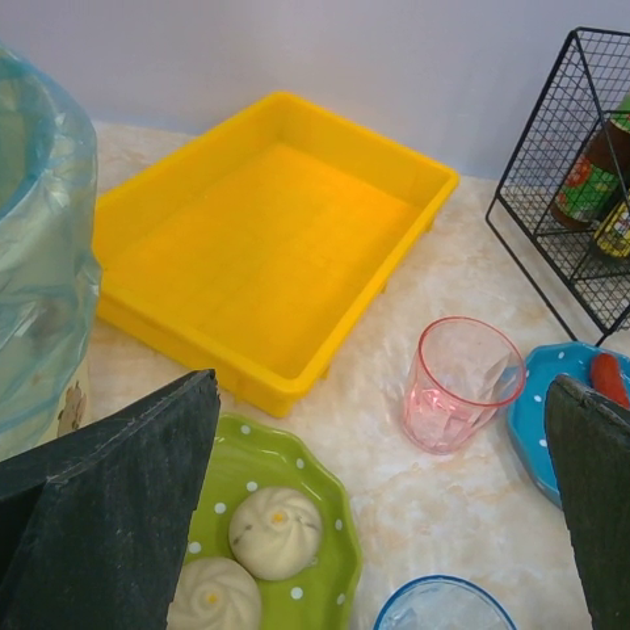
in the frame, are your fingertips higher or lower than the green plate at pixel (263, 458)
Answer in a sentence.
The fingertips are higher in the frame.

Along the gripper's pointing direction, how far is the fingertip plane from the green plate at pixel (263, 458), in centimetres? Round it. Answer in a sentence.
The approach-axis offset between the TCP and the green plate at pixel (263, 458) is 11 cm.

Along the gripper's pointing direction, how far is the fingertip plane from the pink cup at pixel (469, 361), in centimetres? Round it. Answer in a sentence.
The approach-axis offset between the TCP and the pink cup at pixel (469, 361) is 19 cm.

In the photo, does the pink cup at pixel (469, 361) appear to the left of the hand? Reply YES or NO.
NO

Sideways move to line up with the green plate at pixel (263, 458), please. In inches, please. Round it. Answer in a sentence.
Laterally, the green plate at pixel (263, 458) lies away from the gripper tips by 3 in left.

